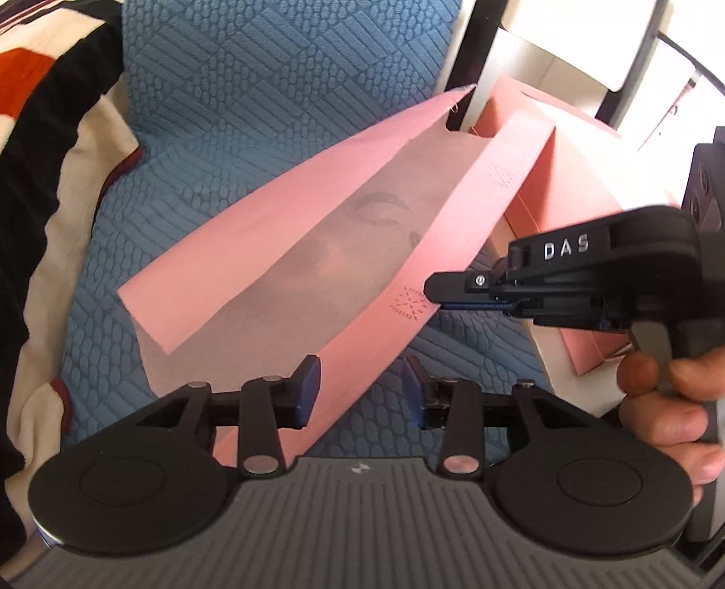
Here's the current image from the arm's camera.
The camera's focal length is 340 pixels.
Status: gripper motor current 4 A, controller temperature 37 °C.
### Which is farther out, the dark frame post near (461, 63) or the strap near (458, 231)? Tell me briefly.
Farther: the dark frame post

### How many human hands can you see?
I can see one hand, at the right side.

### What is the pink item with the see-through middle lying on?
A blue quilted cushion

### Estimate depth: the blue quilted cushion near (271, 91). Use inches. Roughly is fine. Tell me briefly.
Approximately 13 inches.

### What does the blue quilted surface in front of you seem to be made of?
It seems to be made of padded, quilted fabric.

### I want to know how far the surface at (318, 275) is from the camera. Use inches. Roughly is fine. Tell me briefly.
The depth is 10 inches.

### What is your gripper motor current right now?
My gripper motor current is 4 A.

